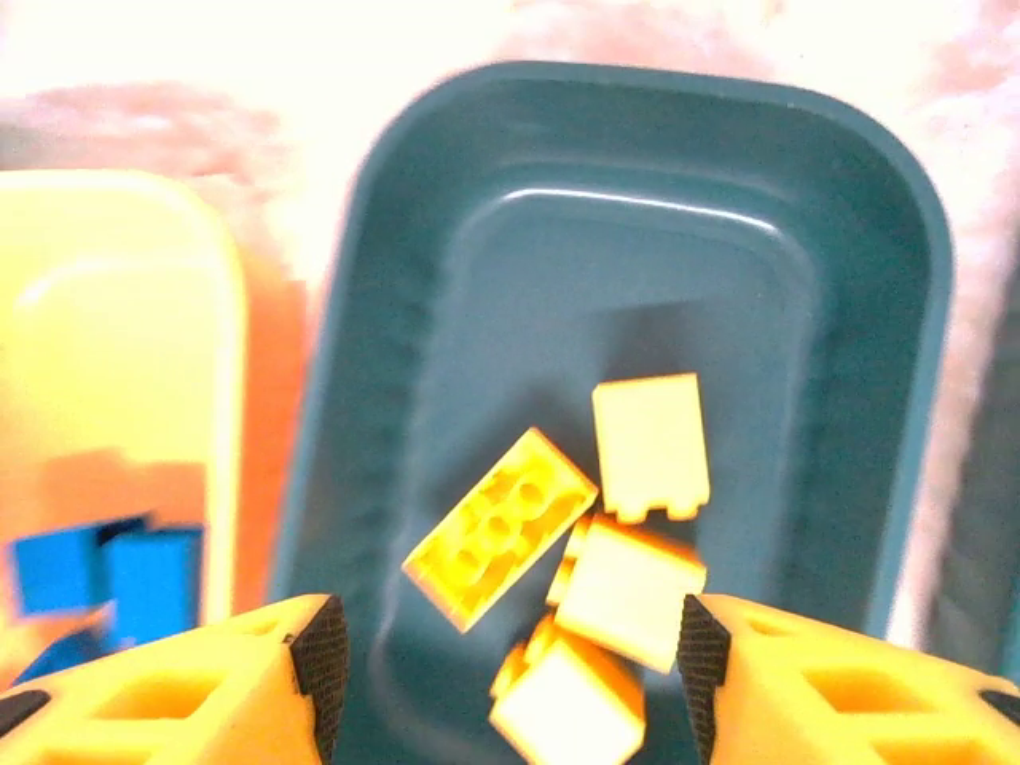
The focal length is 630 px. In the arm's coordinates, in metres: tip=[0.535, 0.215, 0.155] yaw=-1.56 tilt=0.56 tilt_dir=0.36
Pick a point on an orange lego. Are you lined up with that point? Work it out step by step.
Orange lego: pixel (533, 494)
Going straight down, the gripper lands at: (583, 520)
Gap right in the image ~ -0.017 m
Gap up in the image ~ 0.008 m
Image right, in the arm's axes = (cos(yaw), sin(yaw)) = (cos(-1.56), sin(-1.56)) = (0.011, -1.000)
Image up, in the arm's axes = (-sin(yaw), cos(yaw)) = (1.000, 0.011)
Move = gap right * image right + gap up * image up = -0.017 * (0.011, -1.000) + 0.008 * (1.000, 0.011) = (0.008, 0.017) m
New position = tip + move = (0.535, 0.215) + (0.008, 0.017) = (0.543, 0.232) m
Distance to move = sqrt(0.008**2 + 0.017**2) = 0.019 m
Lined up (within 0.02 m)? 0.019 < 0.02, so yes
